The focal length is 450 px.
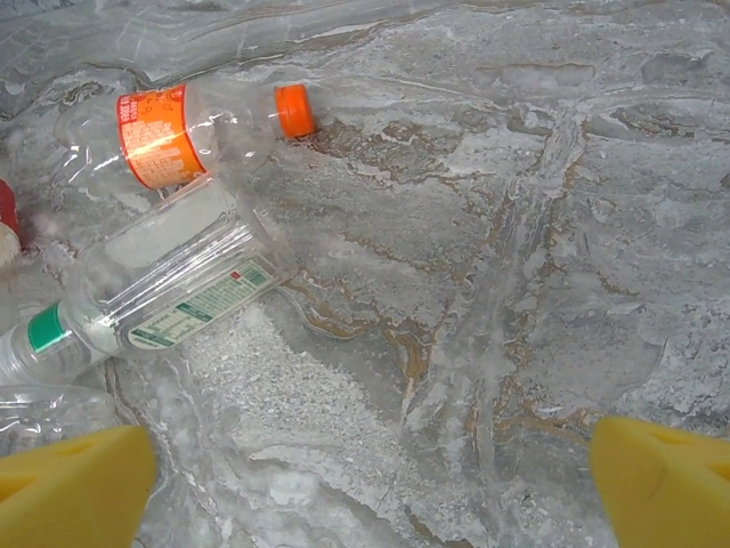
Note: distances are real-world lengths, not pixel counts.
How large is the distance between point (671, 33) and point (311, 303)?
0.26 metres

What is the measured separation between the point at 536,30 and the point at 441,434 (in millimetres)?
252

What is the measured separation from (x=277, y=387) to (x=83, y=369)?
0.11 meters

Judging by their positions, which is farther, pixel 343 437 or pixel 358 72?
pixel 358 72

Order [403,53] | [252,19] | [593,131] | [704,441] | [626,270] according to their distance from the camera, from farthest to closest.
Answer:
[252,19] → [403,53] → [593,131] → [626,270] → [704,441]

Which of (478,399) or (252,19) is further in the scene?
(252,19)

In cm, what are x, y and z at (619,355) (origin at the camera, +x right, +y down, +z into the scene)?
(11.3, 3.6, 19.7)

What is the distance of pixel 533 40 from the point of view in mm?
277

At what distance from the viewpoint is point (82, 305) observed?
0.715 feet

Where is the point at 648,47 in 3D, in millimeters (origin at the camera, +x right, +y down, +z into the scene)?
(163, -131, 254)

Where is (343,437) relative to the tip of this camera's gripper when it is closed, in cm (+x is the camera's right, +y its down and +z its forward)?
(-1.2, 4.3, 12.1)

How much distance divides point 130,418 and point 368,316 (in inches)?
5.75

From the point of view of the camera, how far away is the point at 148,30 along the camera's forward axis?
0.39 metres

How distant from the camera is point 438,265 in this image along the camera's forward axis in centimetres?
23.6

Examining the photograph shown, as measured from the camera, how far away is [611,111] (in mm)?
245

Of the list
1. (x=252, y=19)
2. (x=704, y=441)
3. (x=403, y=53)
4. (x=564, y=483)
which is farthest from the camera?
(x=252, y=19)

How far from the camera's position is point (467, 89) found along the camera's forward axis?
0.905 feet

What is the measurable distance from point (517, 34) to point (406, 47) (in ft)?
0.24

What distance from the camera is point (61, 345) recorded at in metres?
0.22

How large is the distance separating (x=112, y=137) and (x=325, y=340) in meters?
0.18

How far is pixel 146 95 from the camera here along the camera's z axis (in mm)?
266

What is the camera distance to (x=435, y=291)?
0.23m

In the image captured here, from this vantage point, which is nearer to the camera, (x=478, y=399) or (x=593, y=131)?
(x=478, y=399)

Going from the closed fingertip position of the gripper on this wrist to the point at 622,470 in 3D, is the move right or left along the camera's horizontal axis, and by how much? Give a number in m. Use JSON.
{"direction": "right", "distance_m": 0.047}

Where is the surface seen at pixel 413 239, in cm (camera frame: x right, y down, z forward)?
(2.6, -1.9, 24.5)

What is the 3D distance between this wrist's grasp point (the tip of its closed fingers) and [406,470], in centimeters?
12.2

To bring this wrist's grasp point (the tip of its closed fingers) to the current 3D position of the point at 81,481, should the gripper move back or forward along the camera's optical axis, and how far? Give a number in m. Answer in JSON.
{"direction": "back", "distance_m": 0.021}
